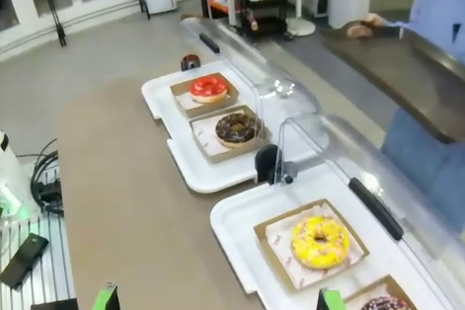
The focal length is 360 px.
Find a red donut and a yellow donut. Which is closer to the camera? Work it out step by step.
Red donut: pixel (208, 88), depth ≈ 85.7 cm
Yellow donut: pixel (320, 238), depth ≈ 55.5 cm
Compare the depths: 55.5 < 85.7
Answer: yellow donut
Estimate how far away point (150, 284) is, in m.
0.560
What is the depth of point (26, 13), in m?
3.326
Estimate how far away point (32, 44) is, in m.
3.583
